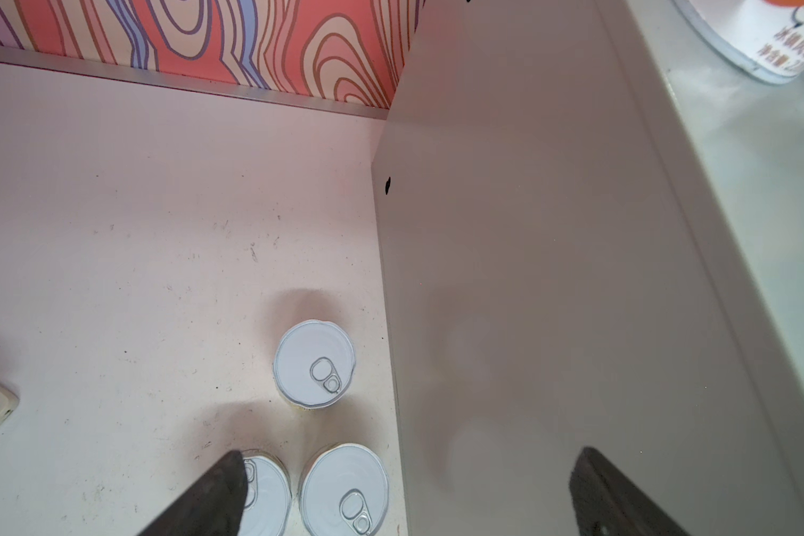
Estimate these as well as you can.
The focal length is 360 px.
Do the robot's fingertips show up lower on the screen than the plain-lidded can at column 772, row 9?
yes
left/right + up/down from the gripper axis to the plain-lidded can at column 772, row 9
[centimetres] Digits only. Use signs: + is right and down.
12.7, -10.7
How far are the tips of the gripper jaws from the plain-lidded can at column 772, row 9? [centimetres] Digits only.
18.6
